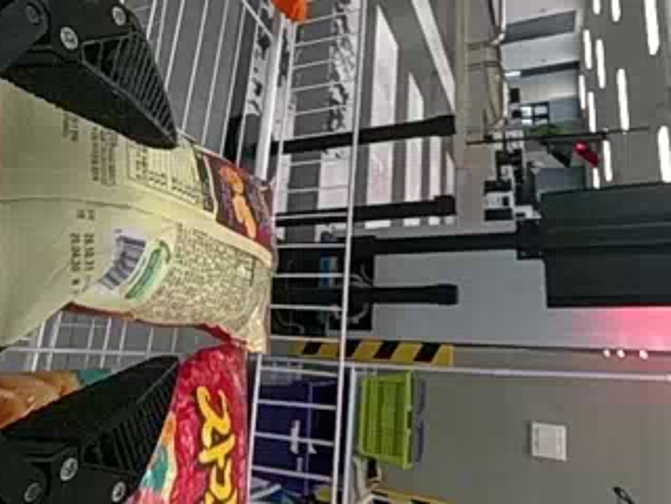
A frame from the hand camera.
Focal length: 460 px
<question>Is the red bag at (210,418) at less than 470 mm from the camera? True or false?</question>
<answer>true</answer>
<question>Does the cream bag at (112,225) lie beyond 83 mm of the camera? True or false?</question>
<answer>true</answer>
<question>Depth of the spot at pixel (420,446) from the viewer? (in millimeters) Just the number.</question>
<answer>1754</answer>
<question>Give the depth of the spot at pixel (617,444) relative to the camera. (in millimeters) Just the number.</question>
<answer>1613</answer>
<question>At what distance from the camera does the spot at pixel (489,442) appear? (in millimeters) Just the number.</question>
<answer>1801</answer>
